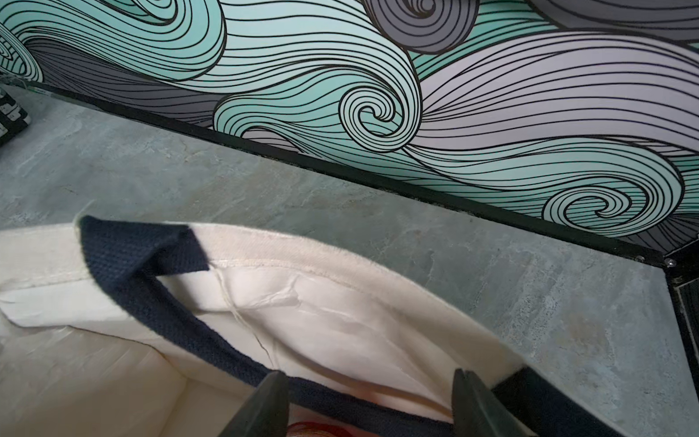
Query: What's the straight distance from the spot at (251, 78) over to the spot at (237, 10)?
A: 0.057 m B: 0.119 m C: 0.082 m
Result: C
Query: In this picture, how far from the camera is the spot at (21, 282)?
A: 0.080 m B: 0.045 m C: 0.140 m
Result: C
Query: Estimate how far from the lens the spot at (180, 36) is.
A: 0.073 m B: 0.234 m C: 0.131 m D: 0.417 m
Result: D
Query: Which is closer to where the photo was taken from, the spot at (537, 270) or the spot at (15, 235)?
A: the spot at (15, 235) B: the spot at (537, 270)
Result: A
